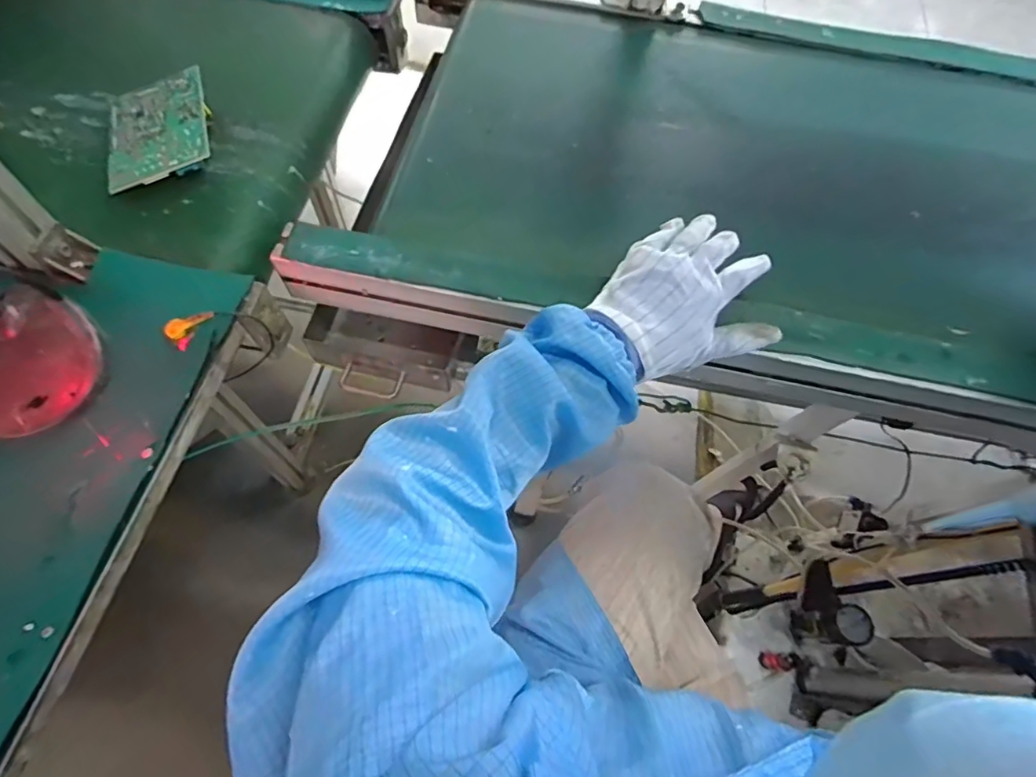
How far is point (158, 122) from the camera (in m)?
0.528
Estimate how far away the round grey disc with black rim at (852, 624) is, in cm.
57.4
